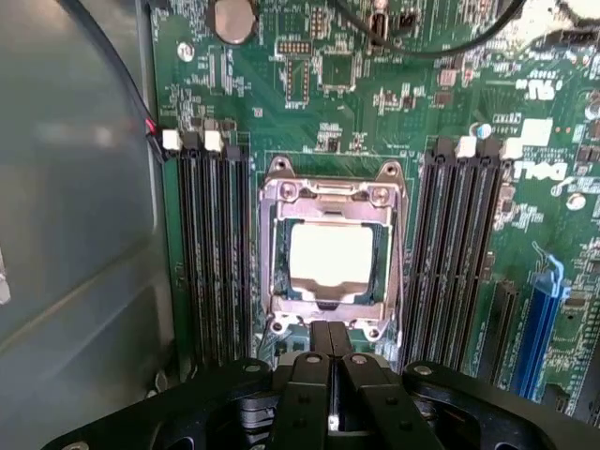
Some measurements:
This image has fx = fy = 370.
Of point [586, 435] and the cpu at [330, 254], the one sitting further away is the cpu at [330, 254].
Along the camera's viewing axis, point [491, 343] is 0.210 meters out.
The camera is separated from the socket at [277, 199] by 0.191 meters.
